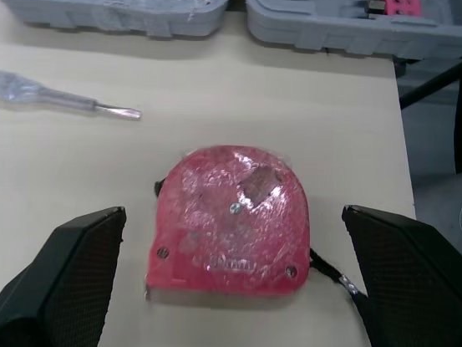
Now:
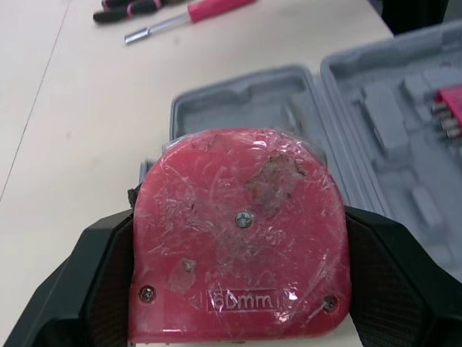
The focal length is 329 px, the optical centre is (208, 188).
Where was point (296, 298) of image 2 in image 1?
moved
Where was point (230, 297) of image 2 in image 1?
moved
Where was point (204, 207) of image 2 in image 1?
moved
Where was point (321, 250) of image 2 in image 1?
moved
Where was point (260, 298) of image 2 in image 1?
moved
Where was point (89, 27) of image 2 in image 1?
out of view
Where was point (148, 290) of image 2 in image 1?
moved
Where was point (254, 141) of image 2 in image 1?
moved
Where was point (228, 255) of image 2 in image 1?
moved
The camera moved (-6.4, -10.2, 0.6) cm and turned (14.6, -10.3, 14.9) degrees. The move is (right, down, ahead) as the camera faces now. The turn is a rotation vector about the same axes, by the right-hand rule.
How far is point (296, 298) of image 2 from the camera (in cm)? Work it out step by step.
Same point in image 1: it moved, so can't triangulate
Depth by eye: about 7.8 cm
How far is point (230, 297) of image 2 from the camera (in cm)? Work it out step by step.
Same point in image 1: it moved, so can't triangulate
Depth by eye: about 7.9 cm
